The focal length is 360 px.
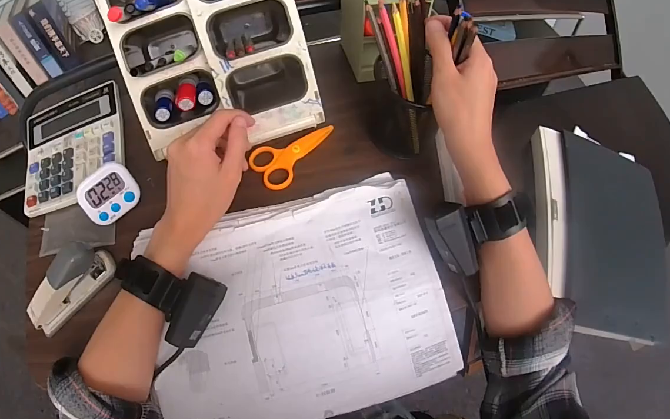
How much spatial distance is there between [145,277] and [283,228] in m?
0.139

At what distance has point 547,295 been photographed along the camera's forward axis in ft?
0.947

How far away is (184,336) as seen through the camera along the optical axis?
0.280 m

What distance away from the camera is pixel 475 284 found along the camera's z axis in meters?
0.331

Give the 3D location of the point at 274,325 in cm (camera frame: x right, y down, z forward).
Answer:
(-5.2, 10.5, 31.3)

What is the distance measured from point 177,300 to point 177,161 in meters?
0.123

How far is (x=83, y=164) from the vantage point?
356 millimetres

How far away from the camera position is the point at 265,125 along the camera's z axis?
0.378 meters

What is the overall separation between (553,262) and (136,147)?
56.3cm

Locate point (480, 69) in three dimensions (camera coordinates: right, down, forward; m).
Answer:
(0.132, -0.118, 0.281)

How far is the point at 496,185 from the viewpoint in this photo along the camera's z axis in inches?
11.41

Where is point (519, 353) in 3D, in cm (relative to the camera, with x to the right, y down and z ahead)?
(17.5, 12.8, 28.2)

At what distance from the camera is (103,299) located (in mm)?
318

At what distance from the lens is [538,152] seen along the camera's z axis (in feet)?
1.668

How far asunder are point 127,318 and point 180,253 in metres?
0.077

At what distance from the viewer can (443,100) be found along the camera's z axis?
0.287 metres
